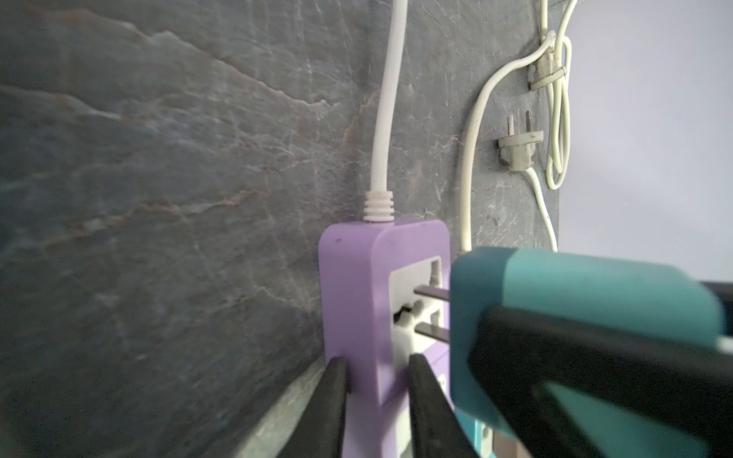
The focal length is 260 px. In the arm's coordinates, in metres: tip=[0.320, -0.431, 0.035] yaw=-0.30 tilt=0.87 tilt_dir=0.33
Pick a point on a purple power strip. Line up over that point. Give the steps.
Purple power strip: at (357, 278)
Where the gripper would land: (369, 374)
Offset right in the image ≈ -0.008 m
Offset up in the image ≈ 0.034 m
Image right, in the arm's axes = (cos(yaw), sin(yaw)) = (cos(-0.30), sin(-0.30)) = (0.955, -0.296)
Image up, in the arm's axes = (-sin(yaw), cos(yaw)) = (0.296, 0.955)
Move = offset right · image right + offset up · image up = -0.008 · (0.955, -0.296) + 0.034 · (0.296, 0.955) = (0.002, 0.035) m
New position = tip + move = (0.320, -0.431) + (0.002, 0.035) = (0.322, -0.396) m
Length of the move = √(0.002² + 0.035²) = 0.035 m
Lined up to begin with (within 0.02 m)? 0.035 ≥ 0.02, so no
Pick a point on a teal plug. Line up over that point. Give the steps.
Teal plug: at (556, 285)
Where the gripper would land: (369, 374)
Offset right in the image ≈ 0.000 m
Offset up in the image ≈ 0.039 m
Image right, in the arm's axes = (cos(yaw), sin(yaw)) = (cos(-0.30), sin(-0.30)) = (0.955, -0.296)
Image up, in the arm's axes = (-sin(yaw), cos(yaw)) = (0.296, 0.955)
Move = offset right · image right + offset up · image up = 0.000 · (0.955, -0.296) + 0.039 · (0.296, 0.955) = (0.012, 0.037) m
New position = tip + move = (0.320, -0.431) + (0.012, 0.037) = (0.332, -0.394) m
Length of the move = √(0.012² + 0.037²) = 0.039 m
Lined up to begin with (within 0.02 m)? 0.039 ≥ 0.02, so no
